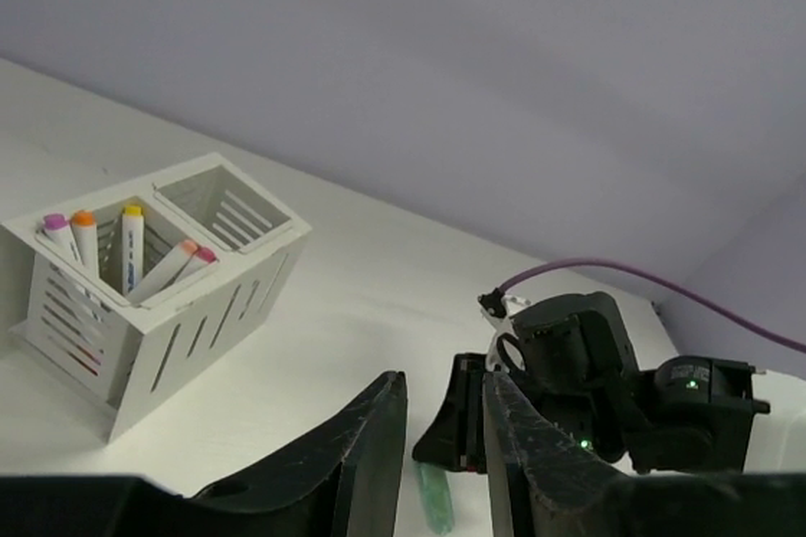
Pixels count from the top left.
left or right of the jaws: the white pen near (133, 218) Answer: Going by the photo, left.
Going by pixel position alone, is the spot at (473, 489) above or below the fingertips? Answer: In the picture, the spot at (473, 489) is below the fingertips.
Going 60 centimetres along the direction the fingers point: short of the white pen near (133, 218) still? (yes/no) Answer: no
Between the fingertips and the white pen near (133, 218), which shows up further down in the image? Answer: The fingertips are further down in the image.
